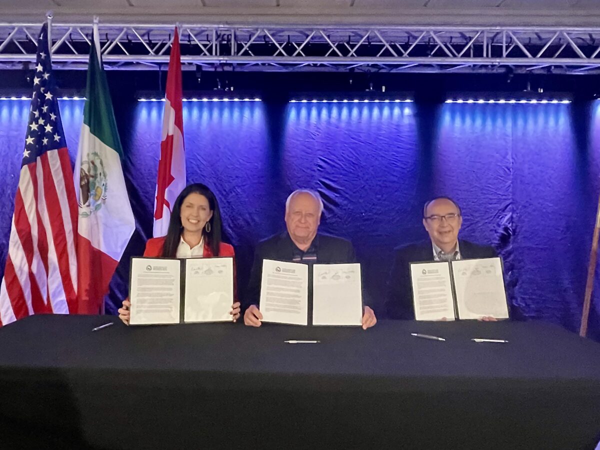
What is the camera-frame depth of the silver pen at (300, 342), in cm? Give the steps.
Opposite edges: (284, 342), (320, 342)
Actual size across the line of sight ≈ 13.0 cm
Size in pixels = 320 - 284 = 36 px
Focal length ≈ 430 px
Distance = focal length * actual size / size in pixels = 430 * 13.0 / 36 = 155.3 cm
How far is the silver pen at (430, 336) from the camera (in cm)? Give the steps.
Opposite edges: (410, 334), (445, 340)
Actual size across the line of sight ≈ 13.5 cm
Size in pixels = sqrt((445 - 410)^2 + (340 - 334)^2) = 36 px
Distance = focal length * actual size / size in pixels = 430 * 13.5 / 36 = 161.2 cm
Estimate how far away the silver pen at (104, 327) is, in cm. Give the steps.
Opposite edges: (92, 330), (113, 323)
Actual size across the line of sight ≈ 9.3 cm
Size in pixels = sqrt((113 - 92)^2 + (330 - 323)^2) = 22 px
Distance = focal length * actual size / size in pixels = 430 * 9.3 / 22 = 181.8 cm
